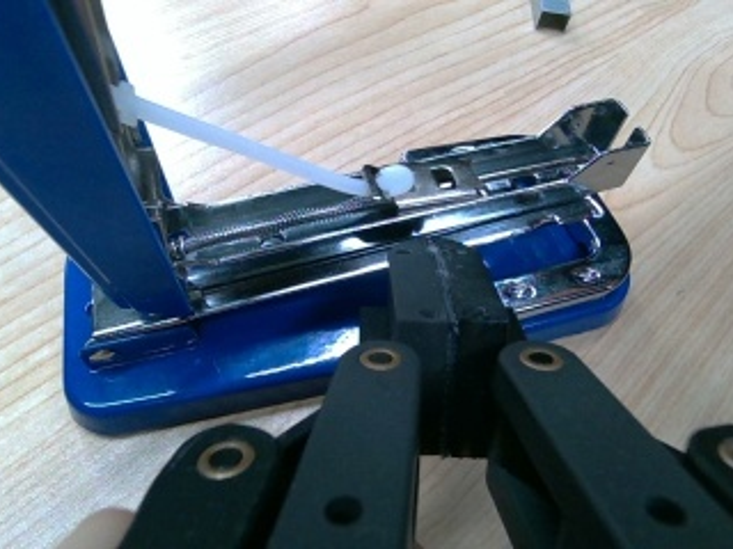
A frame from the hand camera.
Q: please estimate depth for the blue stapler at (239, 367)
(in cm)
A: Around 10.1 cm.
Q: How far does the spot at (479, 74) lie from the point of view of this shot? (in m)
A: I'd estimate 0.186 m.
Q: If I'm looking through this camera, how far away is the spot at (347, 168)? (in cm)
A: Maybe 15.2 cm.
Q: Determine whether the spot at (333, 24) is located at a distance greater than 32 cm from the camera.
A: No
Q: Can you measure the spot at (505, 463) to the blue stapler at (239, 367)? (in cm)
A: They're about 5.6 cm apart.
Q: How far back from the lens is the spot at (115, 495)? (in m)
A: 0.096 m.
